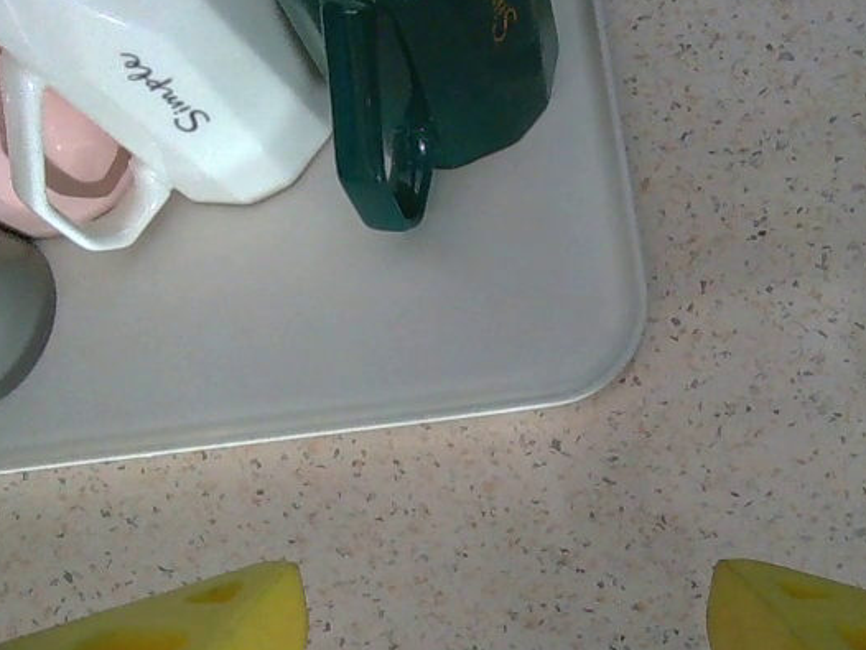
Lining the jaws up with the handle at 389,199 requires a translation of 3.5 centimeters to the left and 2.8 centimeters up.
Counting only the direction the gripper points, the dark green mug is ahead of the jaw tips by 13.3 centimeters.
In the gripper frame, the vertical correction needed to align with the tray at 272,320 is 2.3 centimeters down.
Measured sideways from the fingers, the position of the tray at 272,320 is 8.7 centimeters to the left.
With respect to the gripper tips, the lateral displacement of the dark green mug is 2.0 centimeters to the left.
